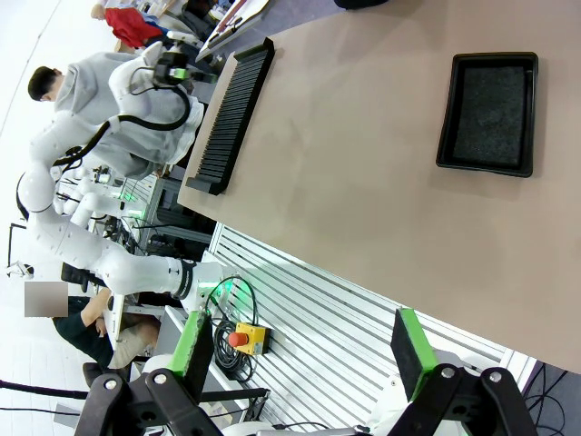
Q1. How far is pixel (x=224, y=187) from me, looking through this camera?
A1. 87.3 centimetres

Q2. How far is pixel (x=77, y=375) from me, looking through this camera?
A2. 267.1 centimetres

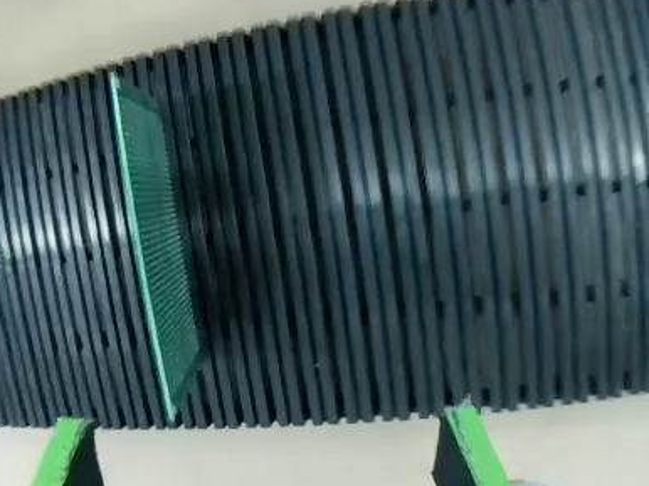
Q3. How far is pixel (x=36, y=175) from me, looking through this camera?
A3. 27.2 centimetres

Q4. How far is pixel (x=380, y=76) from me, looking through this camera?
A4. 23.8 centimetres

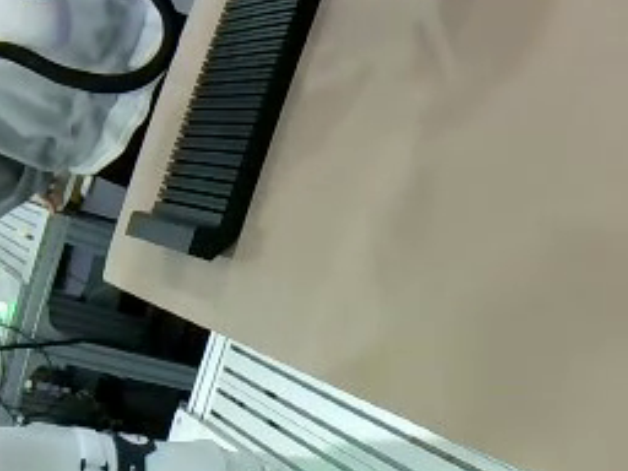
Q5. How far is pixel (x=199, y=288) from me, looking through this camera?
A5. 93.1 centimetres

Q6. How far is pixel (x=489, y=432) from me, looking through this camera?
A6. 56.0 centimetres

